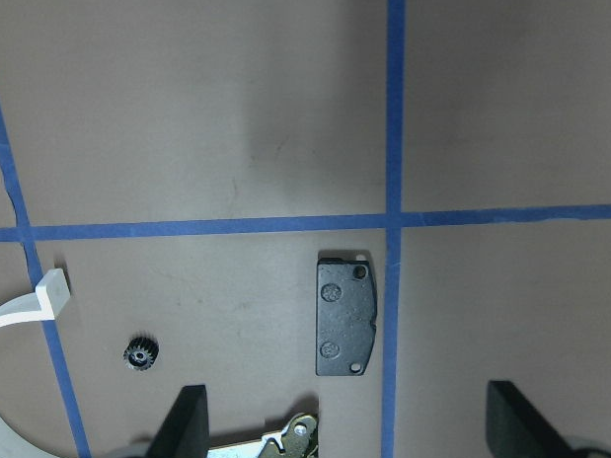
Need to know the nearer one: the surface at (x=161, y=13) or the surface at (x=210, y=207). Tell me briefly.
Going with the surface at (x=161, y=13).
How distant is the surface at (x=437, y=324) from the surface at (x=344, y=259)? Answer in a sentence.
My estimate is 8 centimeters.
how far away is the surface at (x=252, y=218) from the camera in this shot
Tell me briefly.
30 centimeters, roughly.
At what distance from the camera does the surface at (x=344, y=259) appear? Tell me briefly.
Somewhere near 31 centimeters.
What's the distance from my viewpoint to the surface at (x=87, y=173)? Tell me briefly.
Somewhere near 29 centimeters.
